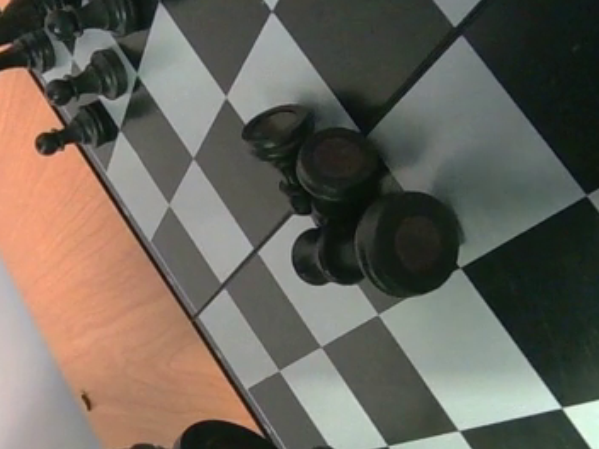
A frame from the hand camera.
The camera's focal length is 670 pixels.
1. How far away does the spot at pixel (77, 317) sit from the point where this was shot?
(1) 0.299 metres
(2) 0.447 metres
2
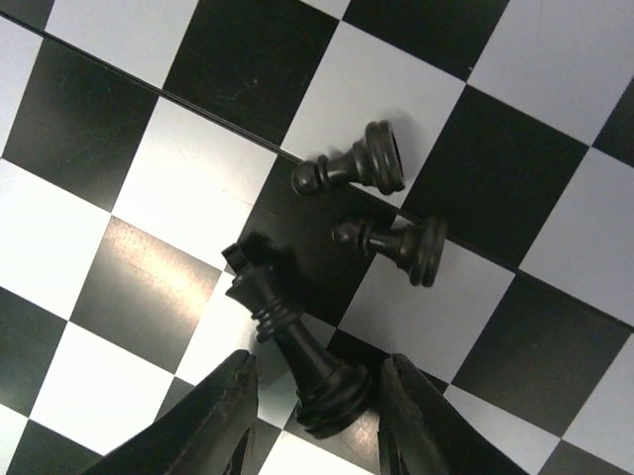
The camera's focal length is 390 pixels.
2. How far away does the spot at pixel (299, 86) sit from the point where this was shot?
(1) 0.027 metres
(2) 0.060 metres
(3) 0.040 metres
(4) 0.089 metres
4
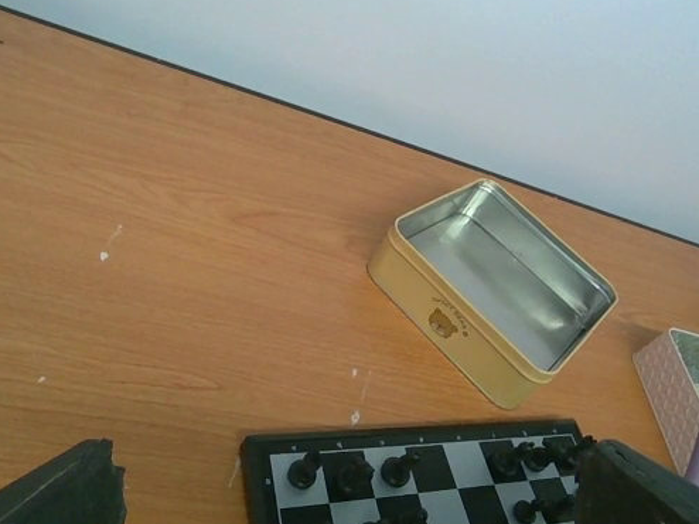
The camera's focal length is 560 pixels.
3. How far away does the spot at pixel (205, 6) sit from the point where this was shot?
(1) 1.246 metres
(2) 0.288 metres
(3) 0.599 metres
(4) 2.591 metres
3
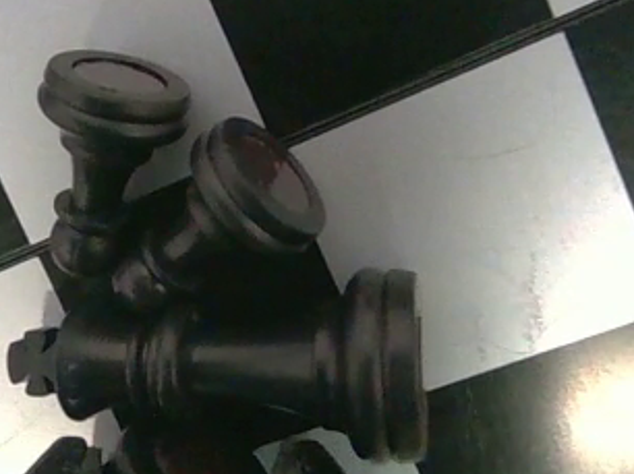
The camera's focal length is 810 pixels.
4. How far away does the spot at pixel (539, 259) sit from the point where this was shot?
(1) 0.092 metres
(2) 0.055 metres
1
